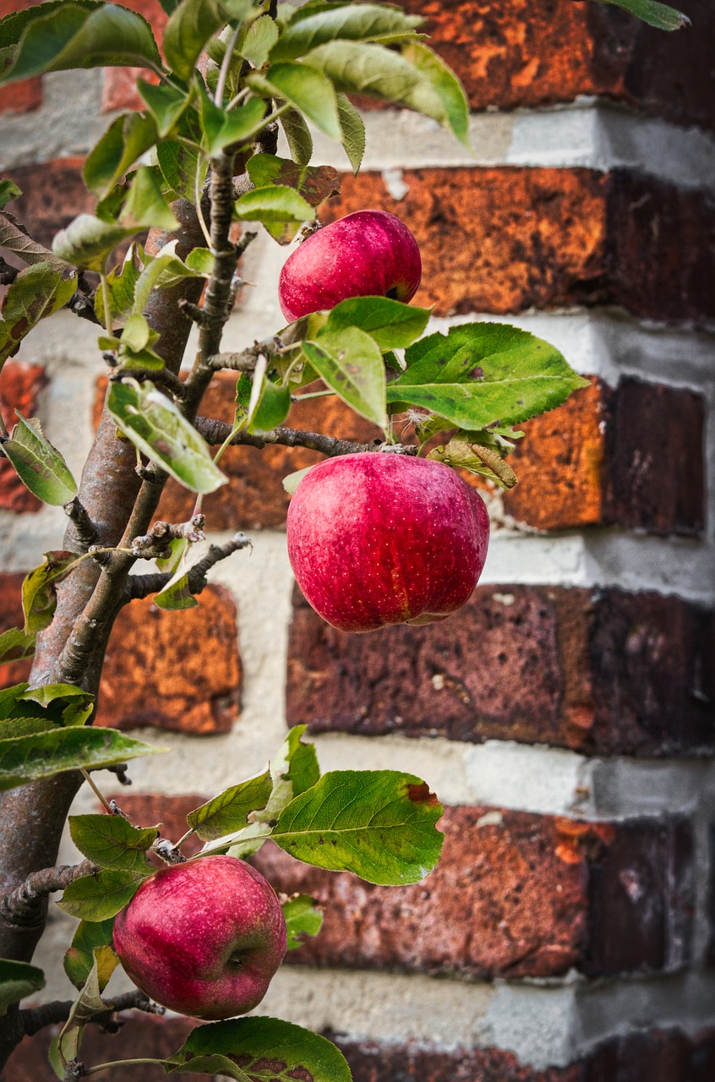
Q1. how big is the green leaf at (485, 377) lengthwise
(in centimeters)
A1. 7.1 cm

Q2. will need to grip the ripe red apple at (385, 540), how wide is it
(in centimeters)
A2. 7.7 cm

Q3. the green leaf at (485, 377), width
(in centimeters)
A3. 3.8 cm

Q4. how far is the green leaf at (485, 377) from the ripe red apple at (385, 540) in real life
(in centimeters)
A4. 7.3 cm

